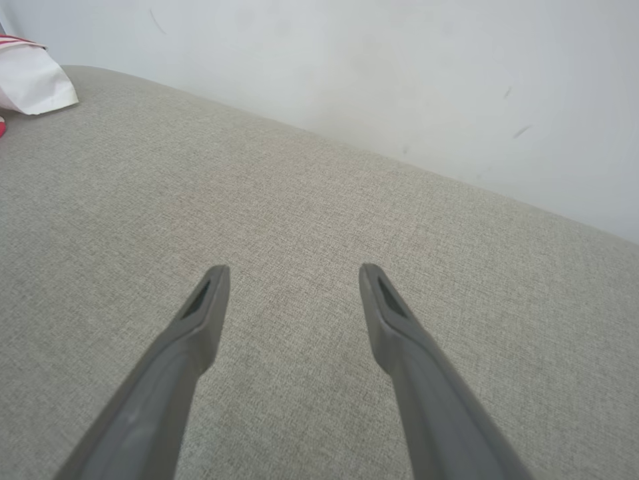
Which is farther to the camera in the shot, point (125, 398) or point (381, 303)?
point (381, 303)

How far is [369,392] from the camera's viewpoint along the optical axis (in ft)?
0.48

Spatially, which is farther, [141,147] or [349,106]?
[349,106]

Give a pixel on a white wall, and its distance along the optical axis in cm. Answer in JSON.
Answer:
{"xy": [411, 67], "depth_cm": 38.3}

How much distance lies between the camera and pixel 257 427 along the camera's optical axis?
0.13 meters

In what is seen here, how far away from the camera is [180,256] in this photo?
0.613 ft

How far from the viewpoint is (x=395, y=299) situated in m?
0.09

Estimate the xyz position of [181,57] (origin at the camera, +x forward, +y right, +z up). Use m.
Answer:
(0.532, -0.233, 0.308)

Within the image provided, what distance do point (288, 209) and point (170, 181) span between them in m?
0.09

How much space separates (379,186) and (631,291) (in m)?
0.18

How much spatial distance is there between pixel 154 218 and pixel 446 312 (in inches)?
7.30

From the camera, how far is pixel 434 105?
1.311 feet

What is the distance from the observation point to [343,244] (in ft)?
0.68

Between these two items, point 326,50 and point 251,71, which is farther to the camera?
point 251,71

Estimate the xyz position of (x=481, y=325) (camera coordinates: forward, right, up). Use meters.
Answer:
(0.179, 0.087, -0.046)

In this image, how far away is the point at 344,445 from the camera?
0.432 feet

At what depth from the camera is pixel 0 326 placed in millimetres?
150

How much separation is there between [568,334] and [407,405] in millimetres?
161
